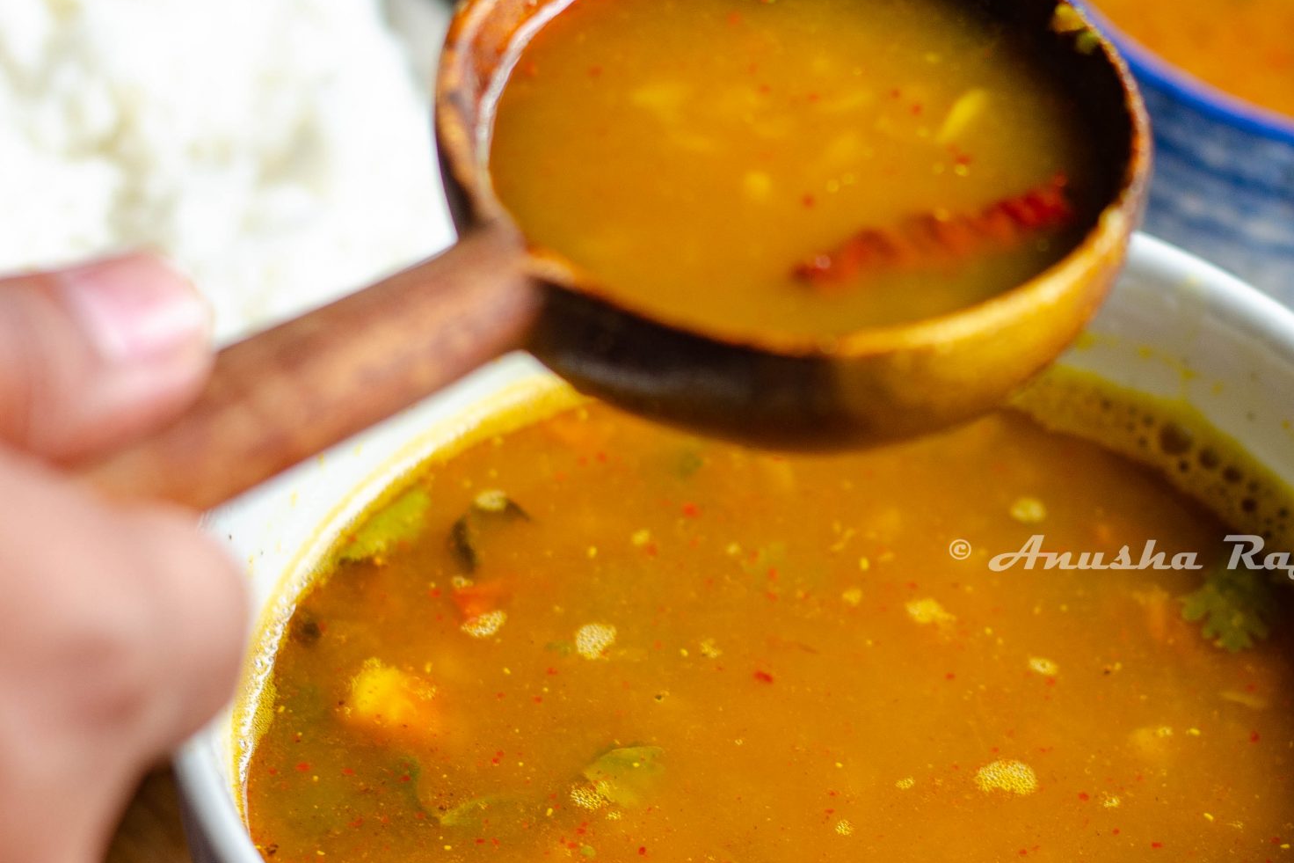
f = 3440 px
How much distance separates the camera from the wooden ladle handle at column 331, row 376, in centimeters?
33
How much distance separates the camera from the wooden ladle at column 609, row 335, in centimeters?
35
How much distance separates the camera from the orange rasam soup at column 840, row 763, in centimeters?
40
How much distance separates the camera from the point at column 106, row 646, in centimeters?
31
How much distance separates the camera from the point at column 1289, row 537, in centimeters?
42
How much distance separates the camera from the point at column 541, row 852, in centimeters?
39
